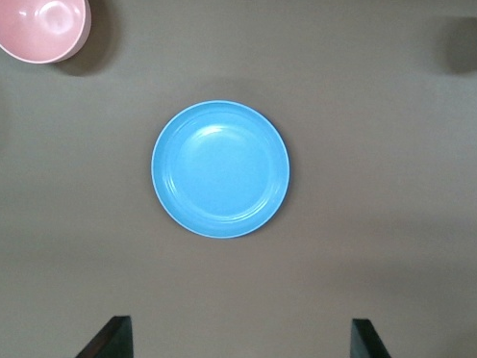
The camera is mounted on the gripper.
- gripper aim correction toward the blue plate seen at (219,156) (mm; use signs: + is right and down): [-60, -67]
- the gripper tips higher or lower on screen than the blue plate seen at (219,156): lower
